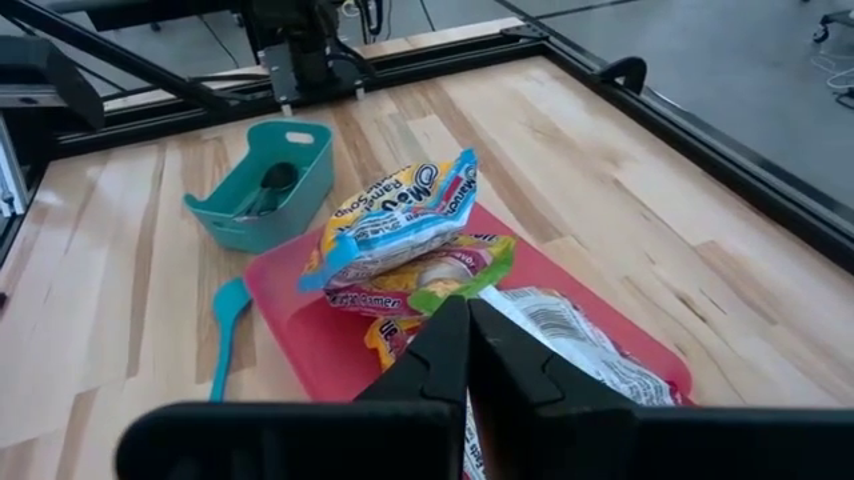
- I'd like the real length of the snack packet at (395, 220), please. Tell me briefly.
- I make the snack packet at (395, 220) about 148 millimetres.
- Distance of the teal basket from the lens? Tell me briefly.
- It's 491 millimetres away.
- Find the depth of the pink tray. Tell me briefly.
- Roughly 351 millimetres.
